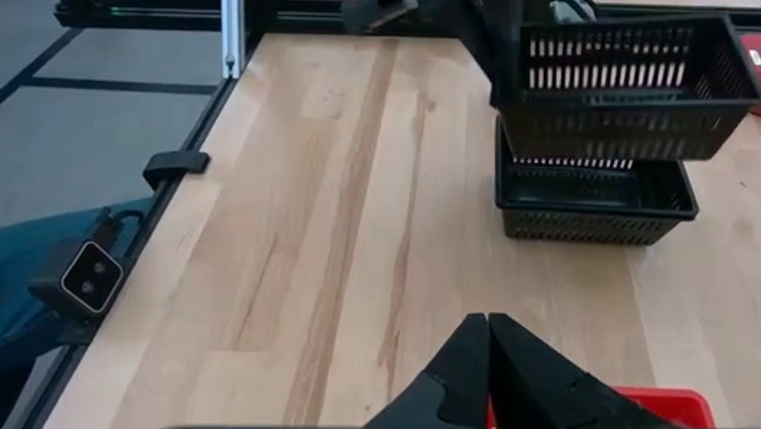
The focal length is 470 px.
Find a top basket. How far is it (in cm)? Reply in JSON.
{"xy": [638, 89], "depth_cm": 36.1}
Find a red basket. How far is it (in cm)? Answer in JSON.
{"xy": [676, 405], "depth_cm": 25.3}
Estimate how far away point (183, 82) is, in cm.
197.8
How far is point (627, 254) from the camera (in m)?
0.398
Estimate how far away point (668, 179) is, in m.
0.386
